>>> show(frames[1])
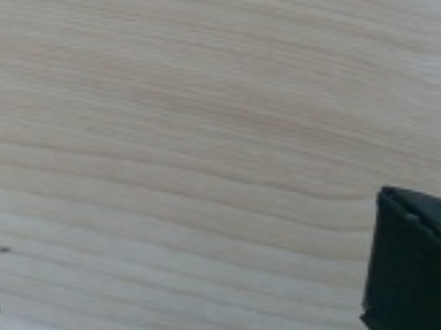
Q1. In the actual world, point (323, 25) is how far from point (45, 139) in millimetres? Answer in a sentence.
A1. The direct distance between point (323, 25) and point (45, 139) works out to 103 millimetres.

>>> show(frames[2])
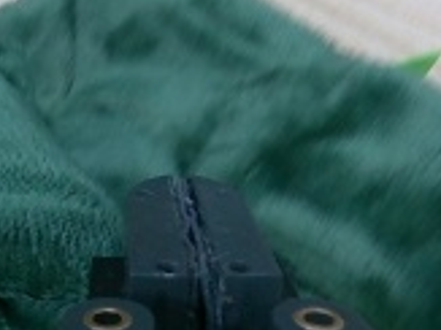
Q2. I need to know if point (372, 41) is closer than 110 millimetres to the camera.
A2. No

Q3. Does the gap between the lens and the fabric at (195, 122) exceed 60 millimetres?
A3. Yes

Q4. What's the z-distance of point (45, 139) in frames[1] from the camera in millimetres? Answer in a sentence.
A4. Point (45, 139) in frames[1] appears at a camera distance of 172 millimetres.

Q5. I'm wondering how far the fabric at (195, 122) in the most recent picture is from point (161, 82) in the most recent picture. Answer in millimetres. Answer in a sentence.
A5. From point (161, 82) in the most recent picture to the fabric at (195, 122) in the most recent picture it is 27 millimetres.

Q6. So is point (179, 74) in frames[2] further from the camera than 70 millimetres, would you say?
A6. Yes

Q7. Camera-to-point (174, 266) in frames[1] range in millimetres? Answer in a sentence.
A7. The range from the camera to point (174, 266) in frames[1] is 150 millimetres.

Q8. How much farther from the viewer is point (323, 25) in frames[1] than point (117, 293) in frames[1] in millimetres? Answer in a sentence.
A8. Subtracting the depth of point (117, 293) in frames[1] from that of point (323, 25) in frames[1] gives 67 millimetres.

